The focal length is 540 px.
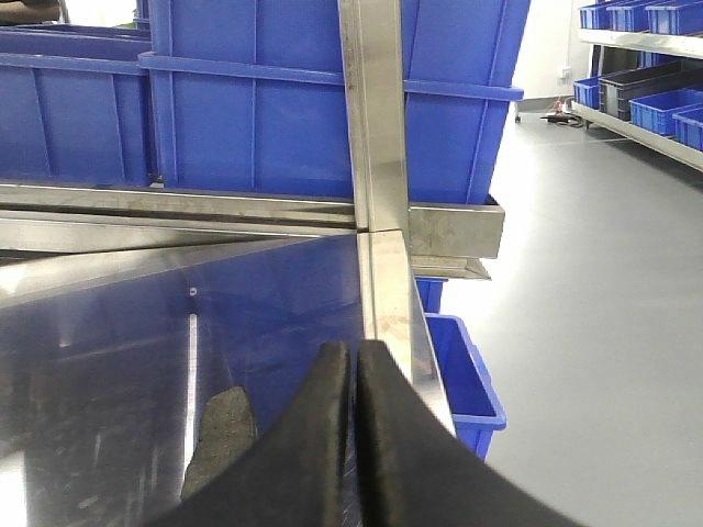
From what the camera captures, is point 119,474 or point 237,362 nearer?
point 119,474

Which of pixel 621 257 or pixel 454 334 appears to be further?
pixel 621 257

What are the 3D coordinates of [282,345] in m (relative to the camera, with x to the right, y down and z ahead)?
(-0.057, 0.082, 0.443)

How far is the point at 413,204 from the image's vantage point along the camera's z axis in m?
0.73

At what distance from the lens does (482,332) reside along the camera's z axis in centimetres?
198.3

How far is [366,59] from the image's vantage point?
0.58m

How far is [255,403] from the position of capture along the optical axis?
374 mm

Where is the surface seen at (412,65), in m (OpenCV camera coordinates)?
(0.075, -0.225, 0.678)

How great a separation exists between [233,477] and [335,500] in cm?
1.3

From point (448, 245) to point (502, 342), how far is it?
1.30m

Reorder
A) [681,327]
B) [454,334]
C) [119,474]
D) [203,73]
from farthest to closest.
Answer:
1. [681,327]
2. [454,334]
3. [203,73]
4. [119,474]

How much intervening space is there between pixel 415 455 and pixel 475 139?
2.266 feet

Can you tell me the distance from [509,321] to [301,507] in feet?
6.85

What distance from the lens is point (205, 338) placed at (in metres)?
0.46

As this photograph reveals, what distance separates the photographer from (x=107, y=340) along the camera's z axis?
466mm

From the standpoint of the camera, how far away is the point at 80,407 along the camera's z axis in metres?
0.39

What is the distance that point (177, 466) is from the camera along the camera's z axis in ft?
1.08
